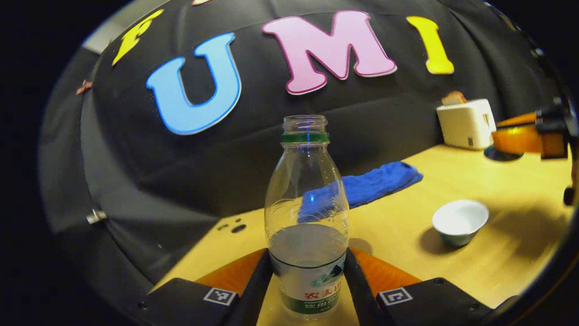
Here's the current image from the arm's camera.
Operator: Of the two, point 376,69 and point 206,184, which one is farther back?
Robot: Farther: point 206,184
Operator: Point 242,149 nearer to the lens than point 309,288? (Y/N)
Robot: N
Operator: How far from point 355,98 is point 242,149?
Robot: That's roughly 359 millimetres.
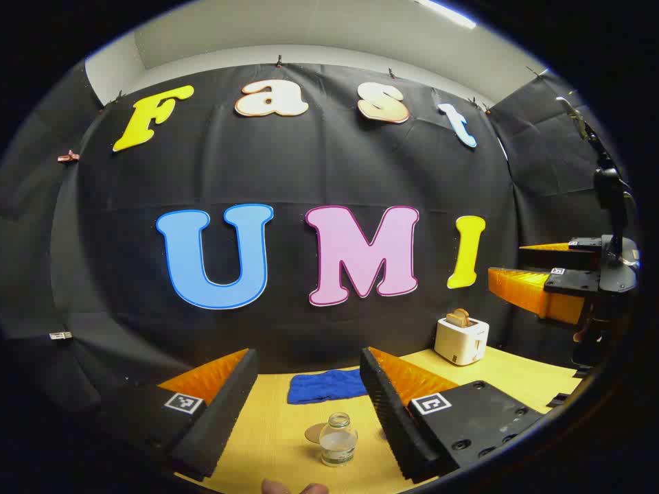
Operator: The blue cloth near 325,385 nearer to the lens than point 373,327? (Y/N)
Robot: Y
Operator: How far from the blue cloth near 325,385 is point 223,96?
Robot: That's roughly 1099 millimetres.
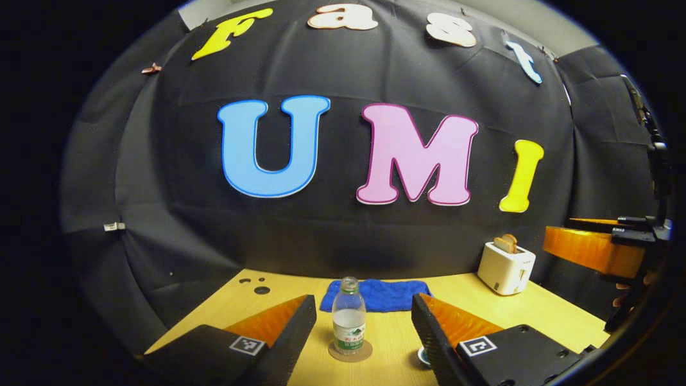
Operator: Point 248,90 nearer to the lens than point 479,252? (Y/N)
Robot: Y
Operator: How far from point 492,169 is point 269,293?
Robot: That's roughly 853 millimetres.
